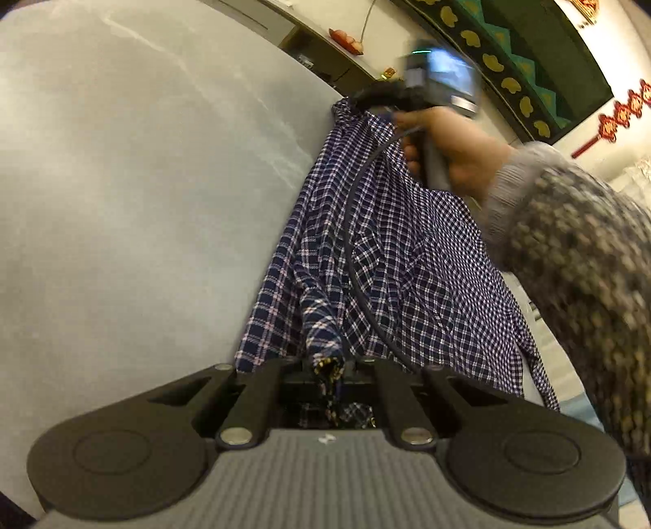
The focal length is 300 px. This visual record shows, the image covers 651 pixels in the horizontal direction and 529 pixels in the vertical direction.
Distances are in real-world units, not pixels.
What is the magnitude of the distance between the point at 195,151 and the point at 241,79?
202mm

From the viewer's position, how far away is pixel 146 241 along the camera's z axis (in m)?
0.160

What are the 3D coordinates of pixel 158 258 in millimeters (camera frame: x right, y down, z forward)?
(-101, -12, 162)

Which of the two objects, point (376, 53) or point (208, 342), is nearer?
point (208, 342)

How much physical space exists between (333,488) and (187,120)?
29.4cm

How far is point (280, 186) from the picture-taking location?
0.900 ft

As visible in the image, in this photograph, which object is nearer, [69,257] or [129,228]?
[69,257]

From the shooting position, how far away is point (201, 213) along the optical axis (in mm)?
199

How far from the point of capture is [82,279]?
123 mm

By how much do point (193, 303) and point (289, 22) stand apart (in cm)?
153.3

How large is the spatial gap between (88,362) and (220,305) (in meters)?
0.087

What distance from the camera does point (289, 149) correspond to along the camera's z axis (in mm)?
319

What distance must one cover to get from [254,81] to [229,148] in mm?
193

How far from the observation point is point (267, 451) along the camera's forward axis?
0.193 ft

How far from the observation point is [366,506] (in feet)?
0.145

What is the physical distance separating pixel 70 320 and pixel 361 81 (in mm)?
1655

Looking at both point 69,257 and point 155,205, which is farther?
point 155,205

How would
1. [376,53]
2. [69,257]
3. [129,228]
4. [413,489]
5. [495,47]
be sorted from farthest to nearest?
1. [376,53]
2. [495,47]
3. [129,228]
4. [69,257]
5. [413,489]

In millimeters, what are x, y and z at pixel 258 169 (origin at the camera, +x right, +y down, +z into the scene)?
(-64, -102, 266)

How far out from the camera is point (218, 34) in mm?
390

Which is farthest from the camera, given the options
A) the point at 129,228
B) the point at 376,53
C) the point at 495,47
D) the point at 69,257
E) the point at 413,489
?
the point at 376,53

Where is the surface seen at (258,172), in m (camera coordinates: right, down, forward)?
(-0.064, -0.098, 0.264)

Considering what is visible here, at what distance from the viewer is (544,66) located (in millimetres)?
1035
